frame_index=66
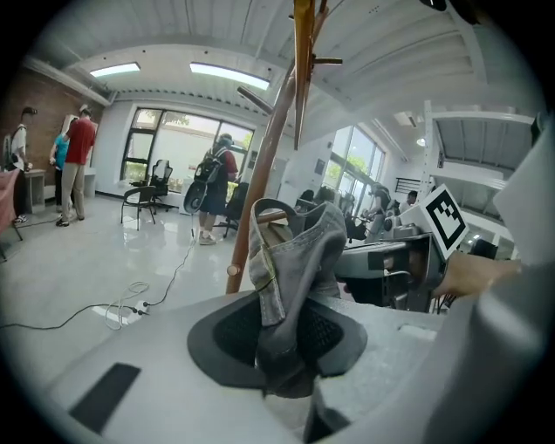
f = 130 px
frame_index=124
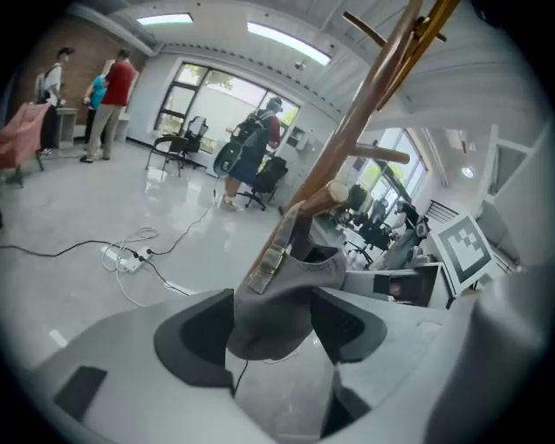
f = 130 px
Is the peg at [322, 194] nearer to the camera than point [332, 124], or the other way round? I'd say the peg at [322, 194].
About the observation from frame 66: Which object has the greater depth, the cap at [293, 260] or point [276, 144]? Point [276, 144] is further away.
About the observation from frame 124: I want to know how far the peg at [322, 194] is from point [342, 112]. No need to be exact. Roughly 3.8m in a straight line.
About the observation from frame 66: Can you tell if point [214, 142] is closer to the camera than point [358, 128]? Yes.
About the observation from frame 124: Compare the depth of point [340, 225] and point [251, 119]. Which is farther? Point [340, 225] is further away.
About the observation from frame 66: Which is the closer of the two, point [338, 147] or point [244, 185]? Closer: point [244, 185]
